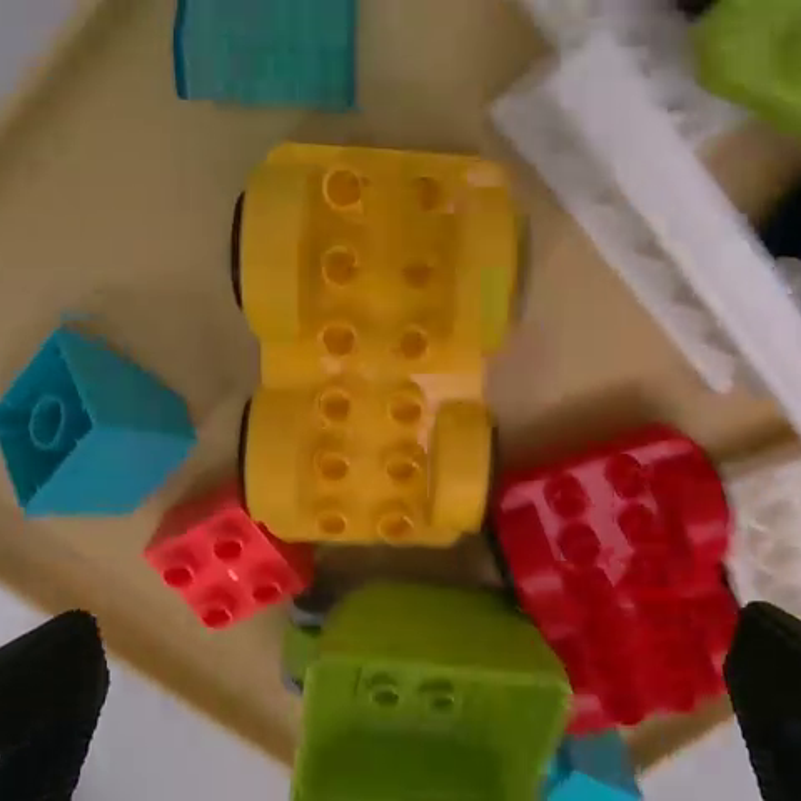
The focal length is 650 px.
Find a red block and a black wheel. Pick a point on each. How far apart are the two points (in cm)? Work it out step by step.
Red block: pixel (224, 563), depth ≈ 16.9 cm
Black wheel: pixel (239, 207), depth ≈ 14.0 cm
Offset across the image ≈ 8.4 cm
Depth offset = 16.9 - 14.0 = 2.9 cm
Distance = sqrt(offset across the image^2 + depth offset^2) = sqrt(8.4^2 + 2.9^2) = 8.9 cm
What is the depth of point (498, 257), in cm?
13.5
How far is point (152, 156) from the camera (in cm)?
14.5
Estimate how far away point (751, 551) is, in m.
0.185
